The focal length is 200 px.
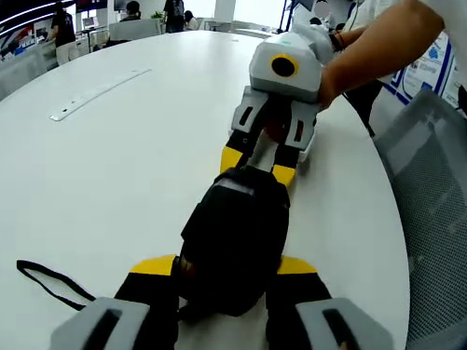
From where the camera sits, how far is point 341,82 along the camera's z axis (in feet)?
0.767

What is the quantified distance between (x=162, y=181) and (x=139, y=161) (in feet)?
0.143

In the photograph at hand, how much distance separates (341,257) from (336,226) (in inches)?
1.40

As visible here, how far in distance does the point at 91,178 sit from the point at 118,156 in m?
0.044

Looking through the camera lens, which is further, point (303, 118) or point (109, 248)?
point (303, 118)

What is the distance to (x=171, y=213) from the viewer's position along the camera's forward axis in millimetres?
166

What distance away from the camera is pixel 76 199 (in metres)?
0.152

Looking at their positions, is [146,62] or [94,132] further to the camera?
[146,62]

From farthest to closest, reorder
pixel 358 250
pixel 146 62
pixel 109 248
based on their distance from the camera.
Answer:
pixel 146 62
pixel 358 250
pixel 109 248

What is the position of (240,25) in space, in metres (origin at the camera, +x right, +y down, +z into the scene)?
(0.185, -3.993, 4.147)

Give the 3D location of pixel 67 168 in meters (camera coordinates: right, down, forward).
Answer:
(-0.200, -0.005, 0.175)

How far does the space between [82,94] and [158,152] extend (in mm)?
302

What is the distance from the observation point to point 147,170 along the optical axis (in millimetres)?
196

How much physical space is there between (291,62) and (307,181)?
13.4 cm

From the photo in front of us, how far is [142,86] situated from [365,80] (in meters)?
0.412

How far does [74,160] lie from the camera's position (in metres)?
0.186

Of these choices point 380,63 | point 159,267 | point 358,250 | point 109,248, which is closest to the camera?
point 159,267

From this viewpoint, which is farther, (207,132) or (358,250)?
(207,132)

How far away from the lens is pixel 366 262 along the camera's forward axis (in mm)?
152

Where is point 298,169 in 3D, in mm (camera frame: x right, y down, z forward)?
(80, -6, 234)

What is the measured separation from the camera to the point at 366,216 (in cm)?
19.4

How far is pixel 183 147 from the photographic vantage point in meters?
0.230

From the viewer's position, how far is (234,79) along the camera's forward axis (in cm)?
43.6
